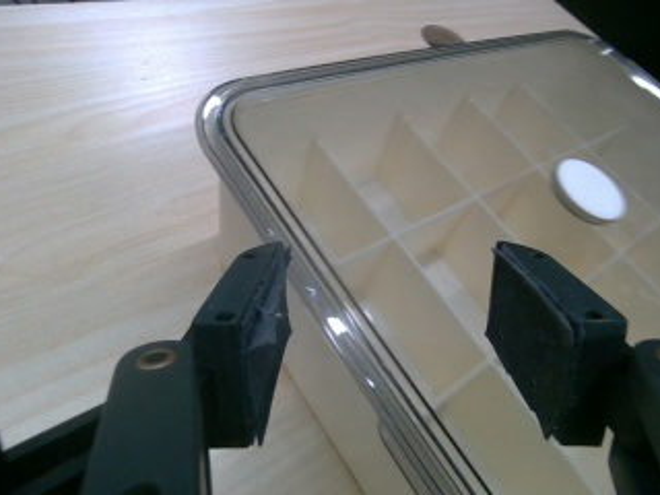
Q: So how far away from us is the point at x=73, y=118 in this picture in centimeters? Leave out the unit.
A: 24.5
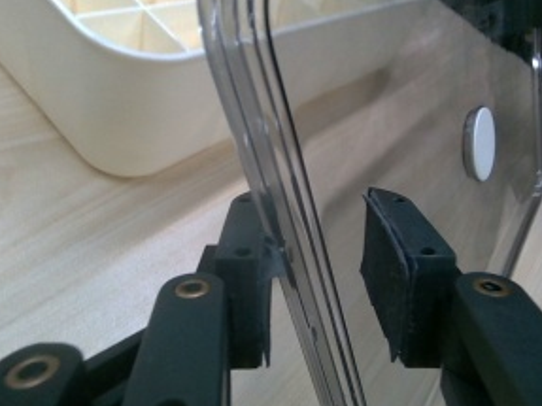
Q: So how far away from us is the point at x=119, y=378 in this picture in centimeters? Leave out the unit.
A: 6.4
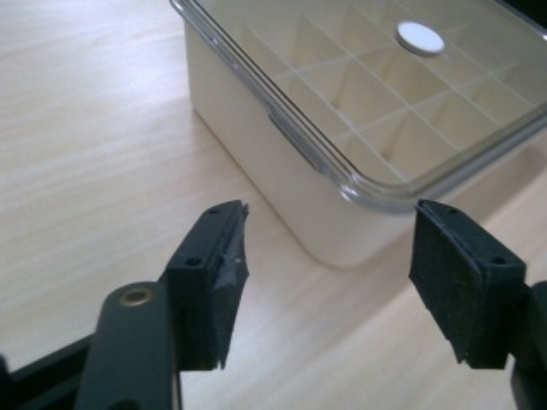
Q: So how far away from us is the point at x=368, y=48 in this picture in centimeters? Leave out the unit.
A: 32.9
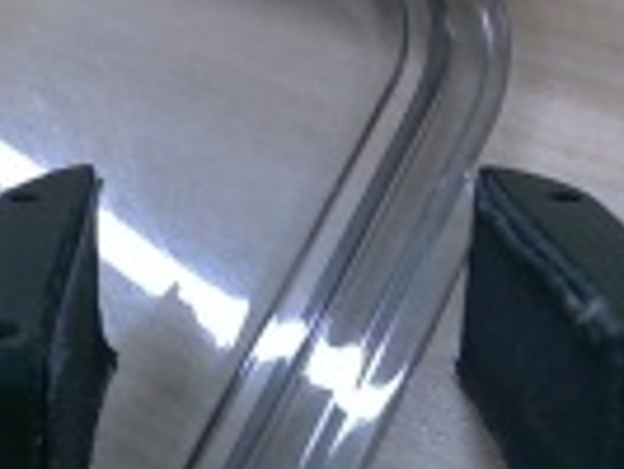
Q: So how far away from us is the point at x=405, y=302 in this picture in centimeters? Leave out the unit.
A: 11.6
